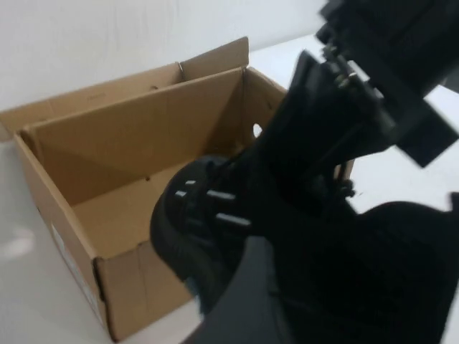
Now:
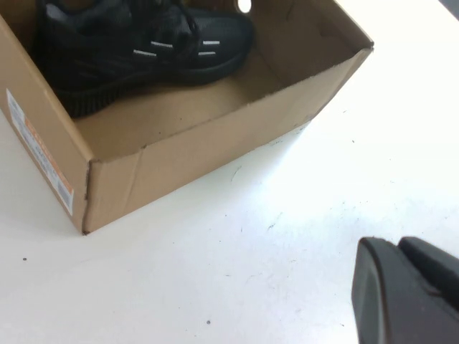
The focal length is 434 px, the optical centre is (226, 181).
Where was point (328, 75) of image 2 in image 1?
hidden
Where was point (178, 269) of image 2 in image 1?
out of view
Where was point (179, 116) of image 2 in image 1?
hidden
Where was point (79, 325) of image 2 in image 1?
out of view
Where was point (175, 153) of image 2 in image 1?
hidden
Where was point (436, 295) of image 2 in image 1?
on the gripper
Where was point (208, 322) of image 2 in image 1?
out of view
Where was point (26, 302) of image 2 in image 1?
out of view
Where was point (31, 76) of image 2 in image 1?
[57, 206]
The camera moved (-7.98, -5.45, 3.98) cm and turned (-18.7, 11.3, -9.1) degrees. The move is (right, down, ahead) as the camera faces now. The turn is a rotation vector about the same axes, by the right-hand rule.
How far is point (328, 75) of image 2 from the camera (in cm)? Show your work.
In image 1: hidden, so can't triangulate
Estimated depth ≈ 40.2 cm
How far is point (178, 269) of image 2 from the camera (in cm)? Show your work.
In image 1: out of view, so can't triangulate
Estimated depth ≈ 38.5 cm
